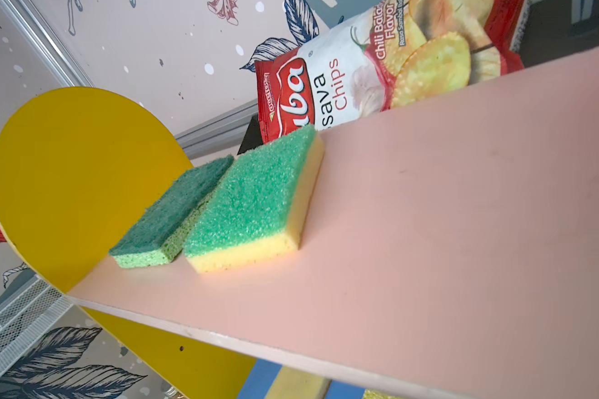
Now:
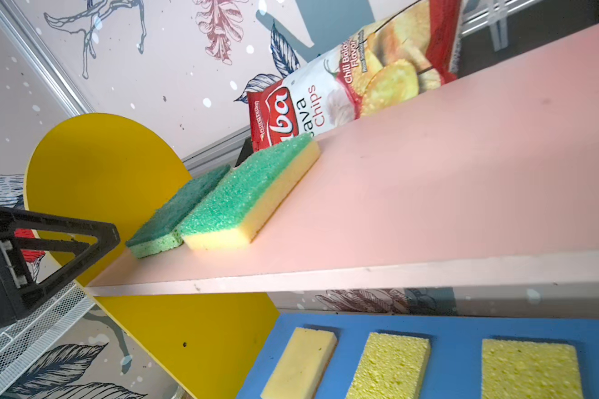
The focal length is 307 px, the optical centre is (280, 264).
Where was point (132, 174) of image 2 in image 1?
[120, 161]
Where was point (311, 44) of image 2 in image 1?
[333, 3]
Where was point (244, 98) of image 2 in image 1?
[251, 66]
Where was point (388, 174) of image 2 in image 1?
[445, 210]
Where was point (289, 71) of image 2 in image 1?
[306, 37]
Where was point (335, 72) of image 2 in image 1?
[364, 44]
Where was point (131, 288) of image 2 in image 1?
[116, 310]
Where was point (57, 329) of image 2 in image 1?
[51, 314]
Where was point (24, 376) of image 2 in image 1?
[19, 361]
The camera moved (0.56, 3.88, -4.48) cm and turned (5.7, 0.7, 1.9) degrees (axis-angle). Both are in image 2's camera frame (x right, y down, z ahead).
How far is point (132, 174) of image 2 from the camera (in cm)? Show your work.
Match in image 1: (120, 161)
Lens distortion: small, but non-square pixels can throw off triangulation
Estimated depth ~ 37.4 cm
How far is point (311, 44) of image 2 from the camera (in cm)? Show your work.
Match in image 1: (333, 3)
Lens distortion: small, but non-square pixels can throw off triangulation
Estimated depth ~ 42.4 cm
